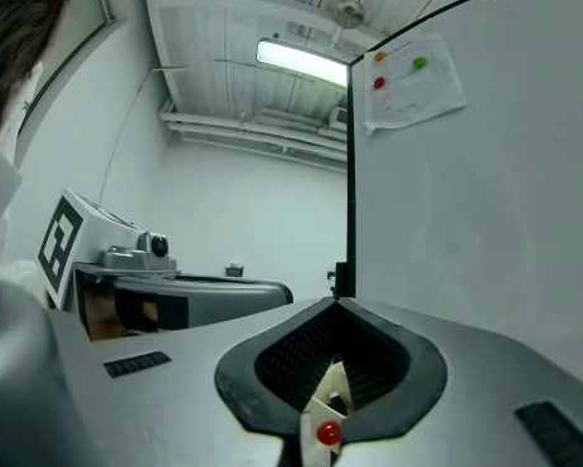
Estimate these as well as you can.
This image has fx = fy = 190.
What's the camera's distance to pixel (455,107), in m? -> 0.2 m
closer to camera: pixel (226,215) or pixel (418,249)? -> pixel (418,249)
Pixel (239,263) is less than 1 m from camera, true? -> no
